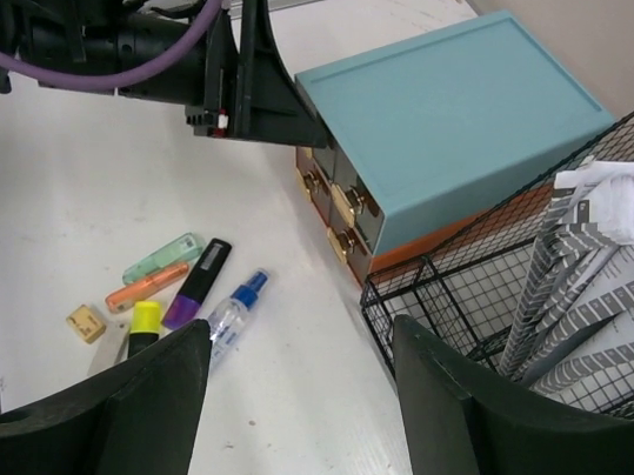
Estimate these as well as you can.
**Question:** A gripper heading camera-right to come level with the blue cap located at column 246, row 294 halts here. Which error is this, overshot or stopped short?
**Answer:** overshot

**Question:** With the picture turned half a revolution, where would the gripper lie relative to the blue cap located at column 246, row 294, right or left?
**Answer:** left

